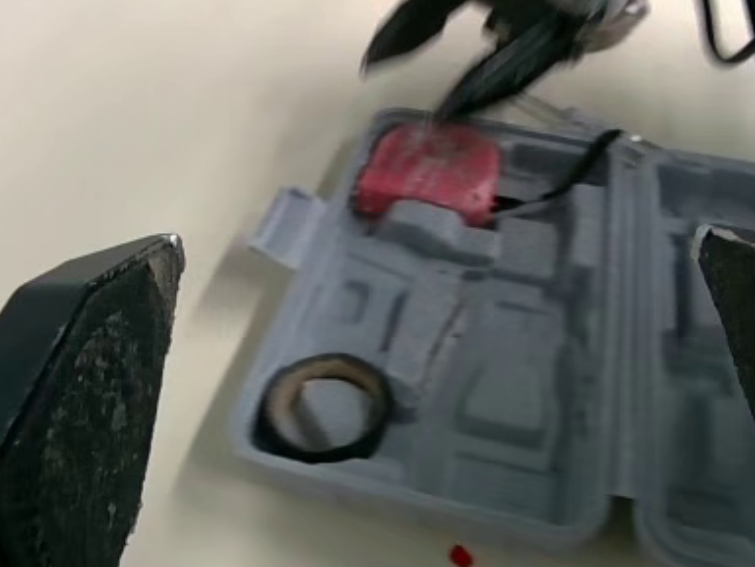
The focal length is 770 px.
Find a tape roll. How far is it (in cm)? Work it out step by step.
Position in the image: (279, 405)
Edges: (264, 393), (387, 424)
Size in the image = √((387 − 264)² + (424 − 393)²) = 127 px
Real size ≈ 4.1 cm
Depth = focal length × real size / size in the image = 770 × 4.1 / 127 = 24.9 cm
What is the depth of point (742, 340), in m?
0.094
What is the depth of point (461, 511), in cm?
21.6
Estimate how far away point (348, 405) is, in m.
0.249
